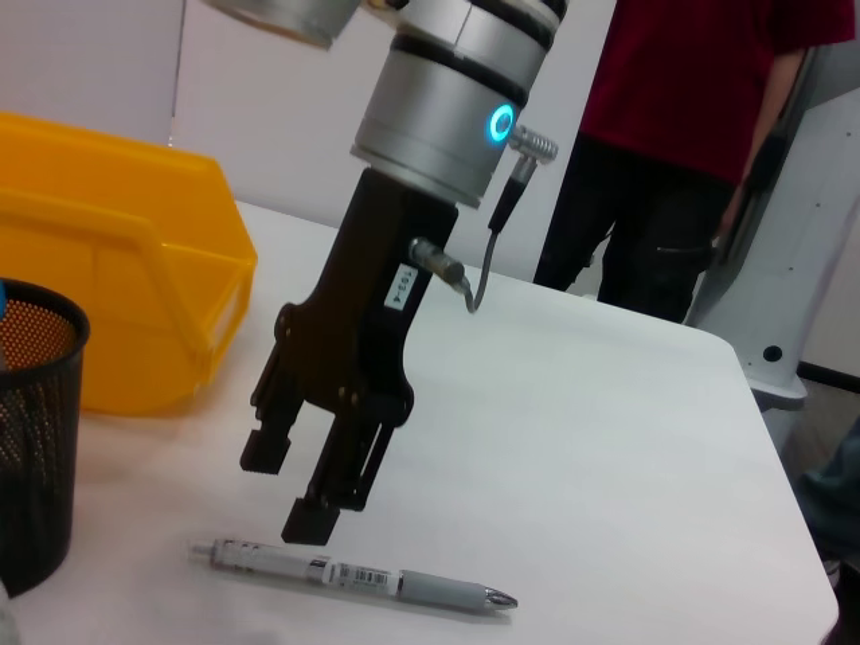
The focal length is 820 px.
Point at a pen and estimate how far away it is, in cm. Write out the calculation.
Position in the image: (352, 575)
Edges: (191, 548), (518, 605)
Span in the image = √((518 − 191)² + (605 − 548)²) = 332 px
Physical span ≈ 15.0 cm
Depth = focal length × physical span ÷ span in the image = 820 × 15.0 ÷ 332 = 37.0 cm
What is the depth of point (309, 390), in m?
0.32
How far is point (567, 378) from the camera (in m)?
0.63
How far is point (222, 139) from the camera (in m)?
0.86
